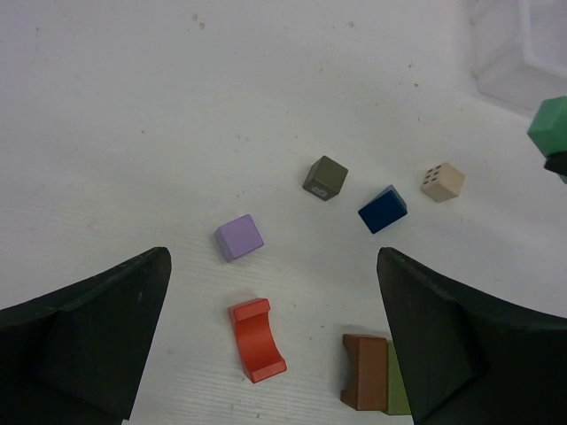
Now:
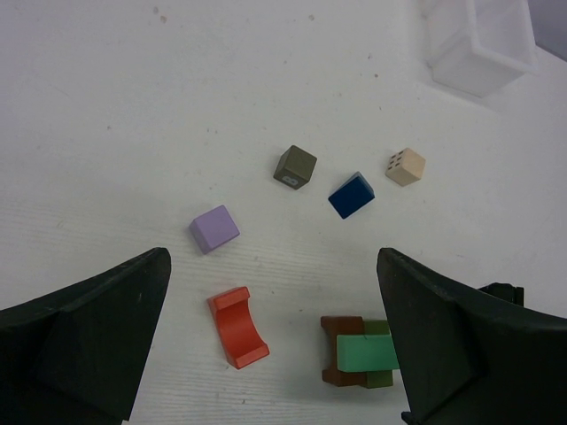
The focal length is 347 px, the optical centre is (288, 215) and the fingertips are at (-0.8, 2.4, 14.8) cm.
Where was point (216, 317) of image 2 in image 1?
[235, 327]
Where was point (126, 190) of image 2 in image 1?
[155, 194]
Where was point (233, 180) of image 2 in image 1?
[261, 188]
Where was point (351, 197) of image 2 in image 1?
[382, 211]
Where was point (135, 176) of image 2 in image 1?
[165, 181]
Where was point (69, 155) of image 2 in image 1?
[103, 157]
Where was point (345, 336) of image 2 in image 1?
[366, 356]
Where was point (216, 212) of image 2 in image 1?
[241, 220]
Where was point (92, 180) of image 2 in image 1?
[123, 182]
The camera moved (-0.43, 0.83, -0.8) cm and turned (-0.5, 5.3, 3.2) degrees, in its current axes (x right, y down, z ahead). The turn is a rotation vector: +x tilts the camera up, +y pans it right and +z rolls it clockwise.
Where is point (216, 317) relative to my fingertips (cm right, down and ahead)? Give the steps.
Same point in image 1: (235, 327)
Lens distortion: small, but the shift is too small to rely on once the turn is undone
Estimated depth ≈ 28.3 cm
Right of the camera ≈ -6.0 cm
Down from the camera ≈ 8.4 cm
Offset = (right, down, depth) - fingertips = (-6.0, 8.4, 28.3) - (-0.8, 2.4, 14.8) = (-5.2, 6.0, 13.5) cm
Between the fingers? no
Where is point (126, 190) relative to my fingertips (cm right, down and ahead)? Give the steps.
Same point in image 1: (155, 194)
Lens distortion: small
With the camera's turn undone = (155, 194) rotated by (0.5, -5.3, -3.2) degrees = (116, 199)
Parallax in x = 116 - 126 = -10 px
Pixels from centre = 116 - 288 = -172 px
Depth = (focal length × move right - pixels from centre × move ahead) / parallax = (347 × (-0.43) - (-172) × (-0.8)) / (-10) = (-149.21 - 137.6) / (-10) = -286.81 / (-10) = 28.7 cm
Right of the camera ≈ -13.6 cm
Down from the camera ≈ -2.0 cm
Offset = (right, down, depth) - fingertips = (-13.6, -2.0, 28.7) - (-0.8, 2.4, 14.8) = (-12.8, -4.4, 13.9) cm
Between the fingers? no
